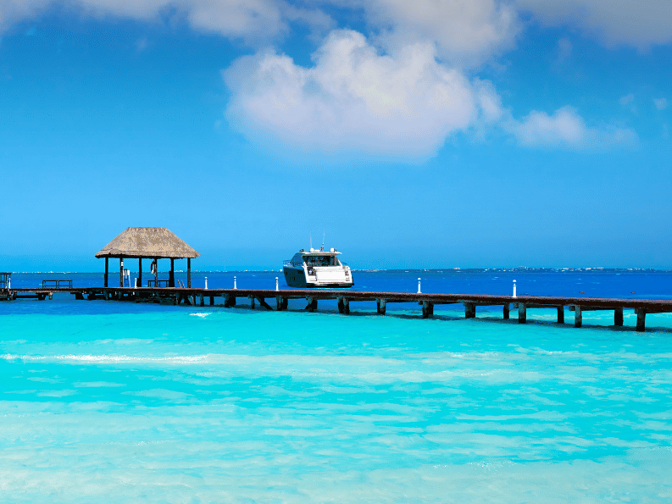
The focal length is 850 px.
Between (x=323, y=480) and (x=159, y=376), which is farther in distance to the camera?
(x=159, y=376)

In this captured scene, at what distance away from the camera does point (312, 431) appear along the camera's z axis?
1046 centimetres

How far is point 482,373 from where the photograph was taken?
16.8 m

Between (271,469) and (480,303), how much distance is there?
866 inches

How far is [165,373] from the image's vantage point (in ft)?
51.8

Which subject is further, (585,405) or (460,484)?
(585,405)

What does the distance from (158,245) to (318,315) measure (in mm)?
12897

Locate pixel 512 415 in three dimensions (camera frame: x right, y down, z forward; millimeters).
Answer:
(2279, 2189, 12105)

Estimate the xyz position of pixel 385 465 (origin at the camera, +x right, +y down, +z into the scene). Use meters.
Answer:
(0.47, 2.17, 8.93)

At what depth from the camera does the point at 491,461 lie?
926cm

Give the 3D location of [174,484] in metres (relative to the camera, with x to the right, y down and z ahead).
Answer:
(-1.50, 2.18, 7.84)

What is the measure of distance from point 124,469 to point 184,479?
738 millimetres

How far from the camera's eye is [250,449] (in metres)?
9.36

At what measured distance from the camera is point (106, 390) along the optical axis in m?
13.6

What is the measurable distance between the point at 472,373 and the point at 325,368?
2.73m

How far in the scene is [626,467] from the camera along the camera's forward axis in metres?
9.38

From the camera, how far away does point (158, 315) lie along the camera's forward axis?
34724mm

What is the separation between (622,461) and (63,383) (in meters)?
8.92

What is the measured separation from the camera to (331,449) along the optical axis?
9.51 m

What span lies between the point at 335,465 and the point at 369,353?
38.1 ft

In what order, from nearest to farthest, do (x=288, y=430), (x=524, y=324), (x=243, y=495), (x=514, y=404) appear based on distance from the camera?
(x=243, y=495) → (x=288, y=430) → (x=514, y=404) → (x=524, y=324)

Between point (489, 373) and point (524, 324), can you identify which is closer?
point (489, 373)

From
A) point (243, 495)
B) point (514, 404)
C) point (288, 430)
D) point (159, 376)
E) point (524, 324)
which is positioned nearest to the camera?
point (243, 495)
